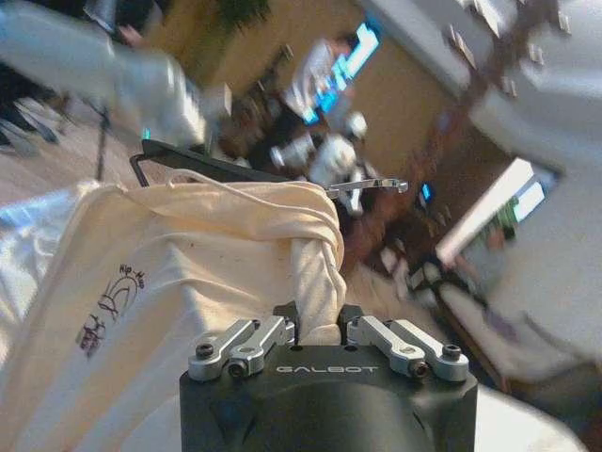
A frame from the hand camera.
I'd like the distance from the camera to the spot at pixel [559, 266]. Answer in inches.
143.2

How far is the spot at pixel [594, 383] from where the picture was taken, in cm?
248.1

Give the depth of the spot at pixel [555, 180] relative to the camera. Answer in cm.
415.8

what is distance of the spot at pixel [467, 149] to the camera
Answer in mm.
4821

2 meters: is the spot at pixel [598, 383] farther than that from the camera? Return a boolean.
True

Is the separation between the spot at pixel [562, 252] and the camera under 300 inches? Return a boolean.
True

